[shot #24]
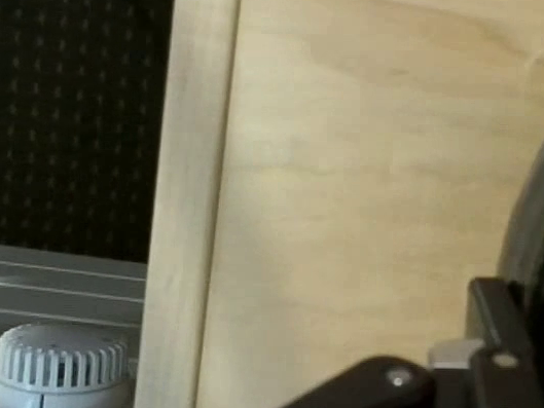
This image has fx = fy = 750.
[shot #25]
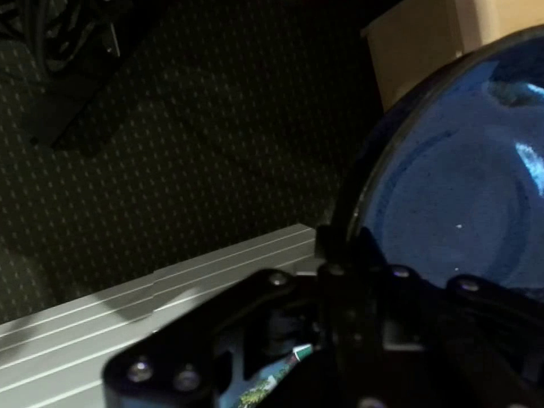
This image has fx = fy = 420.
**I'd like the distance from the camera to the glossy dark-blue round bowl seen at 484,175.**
20.0 cm

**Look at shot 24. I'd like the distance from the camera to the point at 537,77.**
23.0 cm

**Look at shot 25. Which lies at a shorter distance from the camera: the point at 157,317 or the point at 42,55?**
the point at 157,317

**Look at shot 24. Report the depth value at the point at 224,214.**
24.4 cm

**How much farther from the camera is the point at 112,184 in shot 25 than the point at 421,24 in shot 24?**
69.6 cm

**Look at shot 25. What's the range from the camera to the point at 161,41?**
92.4 cm

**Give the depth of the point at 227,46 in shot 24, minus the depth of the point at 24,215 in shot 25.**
-65.3 cm

